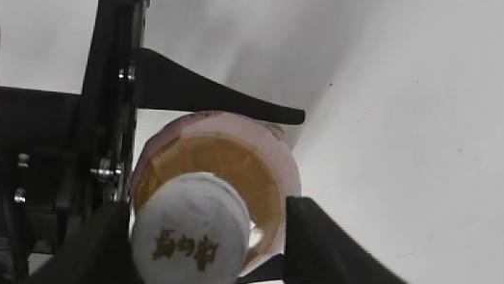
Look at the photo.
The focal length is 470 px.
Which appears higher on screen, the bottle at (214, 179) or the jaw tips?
the bottle at (214, 179)

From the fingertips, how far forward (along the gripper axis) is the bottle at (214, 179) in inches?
0.6 in

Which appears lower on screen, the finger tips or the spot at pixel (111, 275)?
the spot at pixel (111, 275)

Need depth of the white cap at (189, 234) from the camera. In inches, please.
4.7 in

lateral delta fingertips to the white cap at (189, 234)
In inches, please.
0.2 in left

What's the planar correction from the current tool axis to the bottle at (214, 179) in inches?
0.1 in right and 0.3 in up

